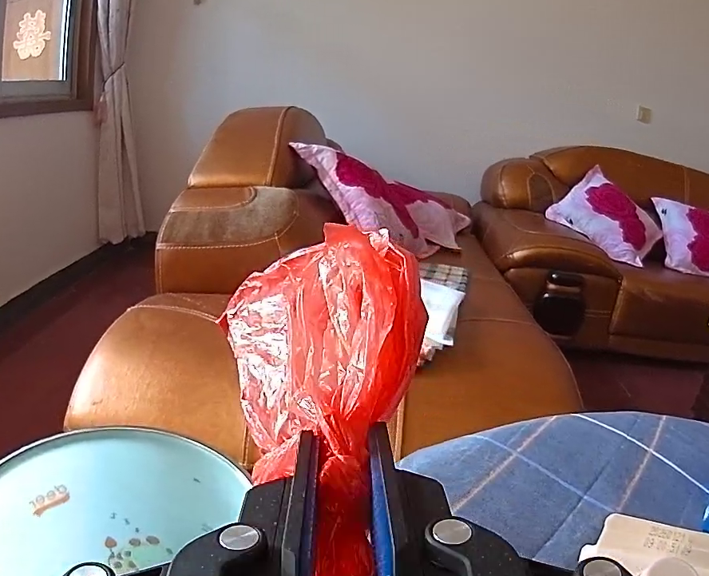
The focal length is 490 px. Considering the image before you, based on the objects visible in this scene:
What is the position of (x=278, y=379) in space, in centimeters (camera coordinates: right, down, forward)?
(-2.2, 2.7, 14.2)

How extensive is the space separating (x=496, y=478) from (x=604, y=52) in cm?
276.6

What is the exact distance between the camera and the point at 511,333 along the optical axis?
106.7 cm

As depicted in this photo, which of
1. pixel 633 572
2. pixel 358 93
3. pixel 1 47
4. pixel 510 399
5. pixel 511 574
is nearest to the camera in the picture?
pixel 511 574

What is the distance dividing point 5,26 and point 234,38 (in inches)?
47.81

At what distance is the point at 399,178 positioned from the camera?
8.397 feet

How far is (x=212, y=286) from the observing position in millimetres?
1172

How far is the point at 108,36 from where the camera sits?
6.517 feet

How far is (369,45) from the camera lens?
2338 millimetres

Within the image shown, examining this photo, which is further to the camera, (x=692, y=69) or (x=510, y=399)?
(x=692, y=69)

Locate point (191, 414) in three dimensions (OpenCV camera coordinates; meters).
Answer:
(-0.277, 0.213, 0.788)

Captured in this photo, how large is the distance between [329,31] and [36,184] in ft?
5.277

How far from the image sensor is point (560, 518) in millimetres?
271

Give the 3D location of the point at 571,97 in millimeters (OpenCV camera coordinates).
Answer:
(1182, -1050, 2366)

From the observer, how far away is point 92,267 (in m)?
2.306

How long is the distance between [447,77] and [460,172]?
51.3 cm

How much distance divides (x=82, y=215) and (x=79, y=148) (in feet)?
1.108

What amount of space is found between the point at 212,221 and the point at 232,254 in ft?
0.351

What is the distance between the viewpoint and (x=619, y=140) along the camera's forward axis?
95.16 inches

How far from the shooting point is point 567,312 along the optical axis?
1730mm

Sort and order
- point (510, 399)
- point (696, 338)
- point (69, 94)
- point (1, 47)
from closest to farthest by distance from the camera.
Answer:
1. point (510, 399)
2. point (1, 47)
3. point (696, 338)
4. point (69, 94)

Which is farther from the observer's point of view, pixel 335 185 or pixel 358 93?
pixel 358 93

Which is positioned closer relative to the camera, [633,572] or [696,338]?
[633,572]
